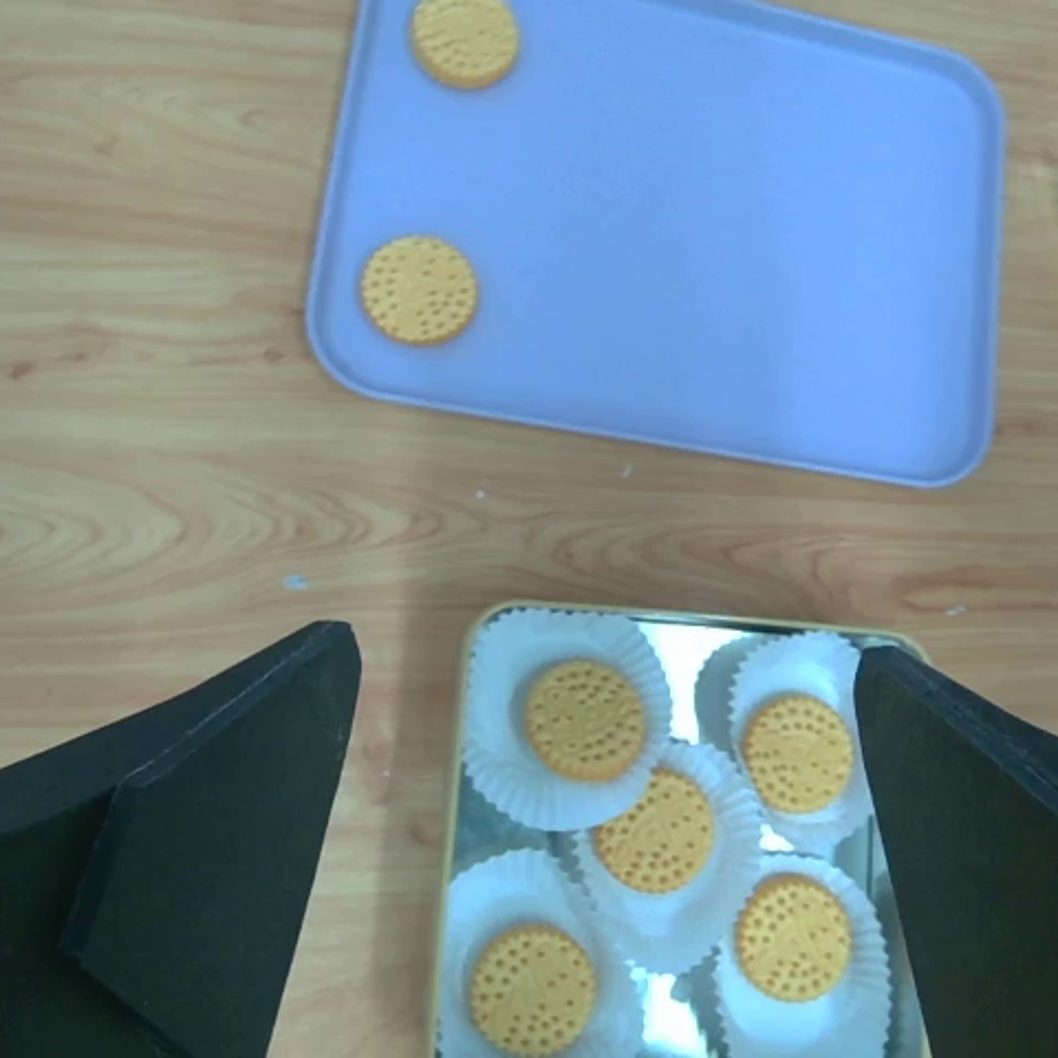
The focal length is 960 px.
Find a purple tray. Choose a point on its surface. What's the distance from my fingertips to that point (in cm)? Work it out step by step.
Where the fingertips would meet: pixel (603, 657), depth: about 14.9 cm
Purple tray: pixel (715, 243), depth: about 43.7 cm
Ahead = object depth - fingertip depth = 43.7 - 14.9 = 28.8 cm
Right of the fingertips: about 5.0 cm
Down from the fingertips: about -15.4 cm
Total distance = sqrt(ahead^2 + right^2 + down^2) = sqrt(28.8^2 + 5.0^2 + (-15.4)^2) = 33.0 cm
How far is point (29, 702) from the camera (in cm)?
35.8
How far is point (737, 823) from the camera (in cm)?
38.0
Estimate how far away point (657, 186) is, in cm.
43.6
